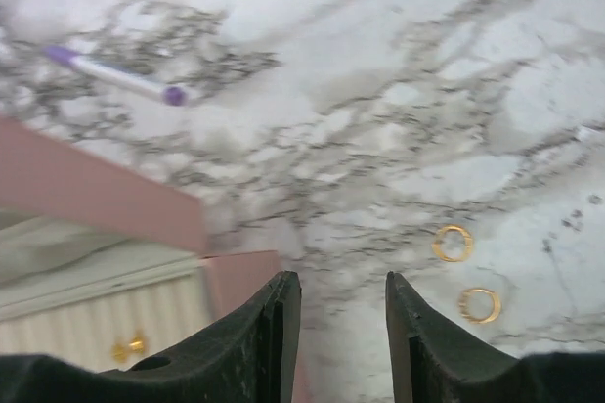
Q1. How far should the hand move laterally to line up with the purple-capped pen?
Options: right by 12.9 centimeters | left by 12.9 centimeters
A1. left by 12.9 centimeters

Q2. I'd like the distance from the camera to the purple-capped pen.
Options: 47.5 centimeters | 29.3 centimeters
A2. 29.3 centimeters

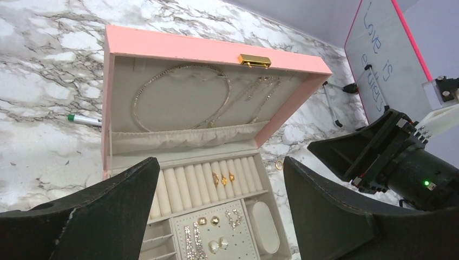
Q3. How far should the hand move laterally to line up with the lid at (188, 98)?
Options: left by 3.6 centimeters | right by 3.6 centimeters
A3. left by 3.6 centimeters

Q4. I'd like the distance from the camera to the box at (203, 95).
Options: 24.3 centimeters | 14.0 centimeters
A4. 24.3 centimeters

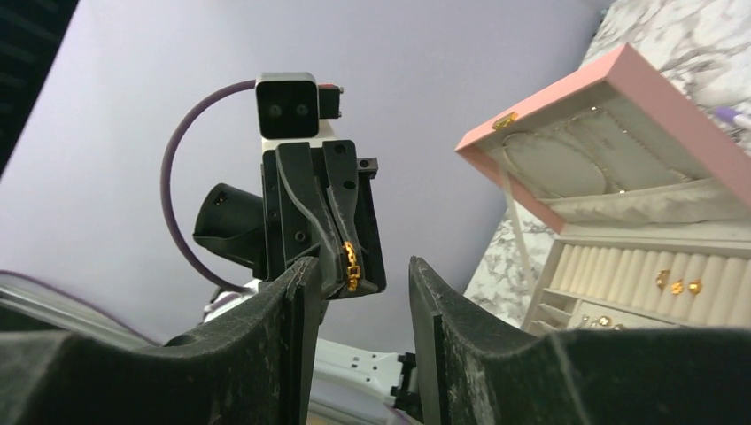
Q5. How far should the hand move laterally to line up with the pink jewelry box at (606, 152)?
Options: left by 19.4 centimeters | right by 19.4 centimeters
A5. right by 19.4 centimeters

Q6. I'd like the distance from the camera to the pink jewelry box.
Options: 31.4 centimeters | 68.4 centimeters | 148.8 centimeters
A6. 31.4 centimeters

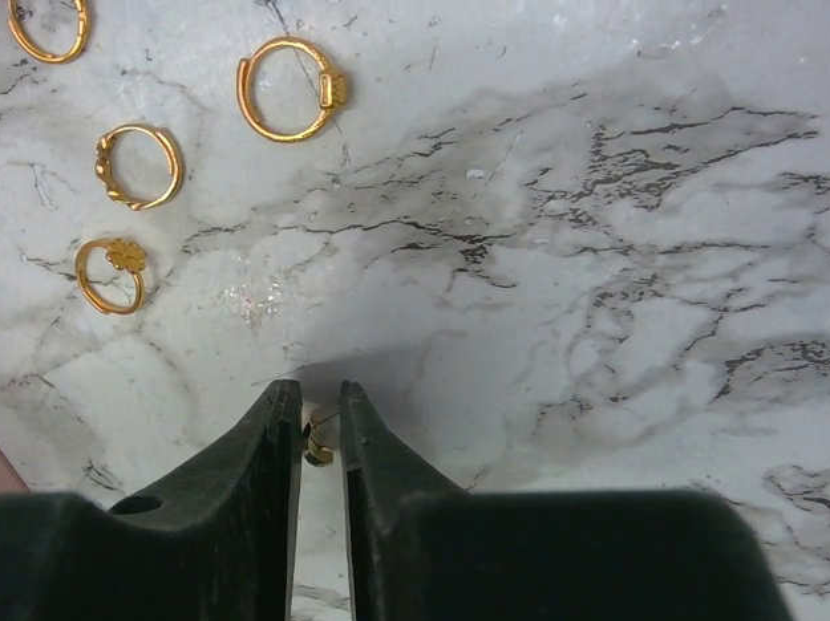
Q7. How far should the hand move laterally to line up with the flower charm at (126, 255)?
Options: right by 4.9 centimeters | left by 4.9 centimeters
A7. left by 4.9 centimeters

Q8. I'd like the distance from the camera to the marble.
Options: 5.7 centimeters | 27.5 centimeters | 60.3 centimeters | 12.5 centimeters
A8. 12.5 centimeters

